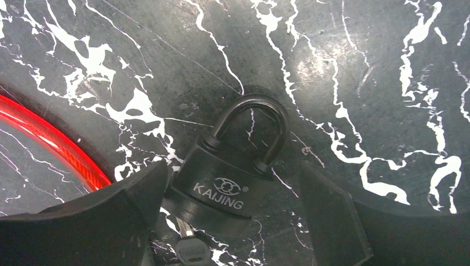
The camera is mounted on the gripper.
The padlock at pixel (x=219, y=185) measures 5.2 cm across.
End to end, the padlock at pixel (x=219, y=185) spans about 8.9 cm.
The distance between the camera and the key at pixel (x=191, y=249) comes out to 18.9 cm.
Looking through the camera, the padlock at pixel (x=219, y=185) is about 13.7 cm away.
